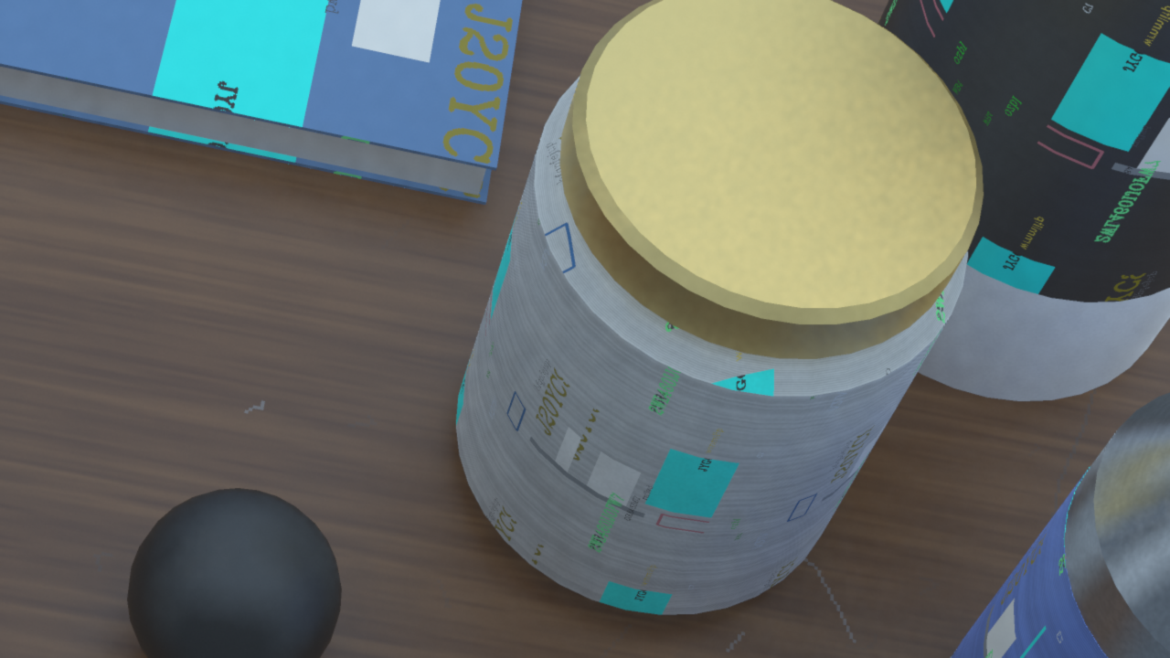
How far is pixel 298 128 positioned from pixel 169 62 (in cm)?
3.1

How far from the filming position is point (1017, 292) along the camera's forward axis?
54.3 centimetres

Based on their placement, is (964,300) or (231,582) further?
(964,300)

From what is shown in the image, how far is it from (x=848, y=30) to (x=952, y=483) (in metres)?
0.13

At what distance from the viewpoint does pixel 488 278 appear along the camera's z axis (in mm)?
564

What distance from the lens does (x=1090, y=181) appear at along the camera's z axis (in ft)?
1.67

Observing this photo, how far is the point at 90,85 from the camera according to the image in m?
0.56

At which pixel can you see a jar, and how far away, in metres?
(714, 297), 0.438 metres

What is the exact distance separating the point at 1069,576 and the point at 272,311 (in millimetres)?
185

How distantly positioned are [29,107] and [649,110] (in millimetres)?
170

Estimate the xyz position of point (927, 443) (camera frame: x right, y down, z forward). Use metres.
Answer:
(0.074, 0.025, 0.564)

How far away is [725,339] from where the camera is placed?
0.45m

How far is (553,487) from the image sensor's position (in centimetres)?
49.7

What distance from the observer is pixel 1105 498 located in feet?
1.45

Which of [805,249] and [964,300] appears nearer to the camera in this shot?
[805,249]

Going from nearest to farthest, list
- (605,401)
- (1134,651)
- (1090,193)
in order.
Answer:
(1134,651) → (605,401) → (1090,193)

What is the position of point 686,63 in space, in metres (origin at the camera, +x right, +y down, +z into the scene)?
(0.018, -0.047, 0.463)

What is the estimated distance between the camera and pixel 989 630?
48.9cm
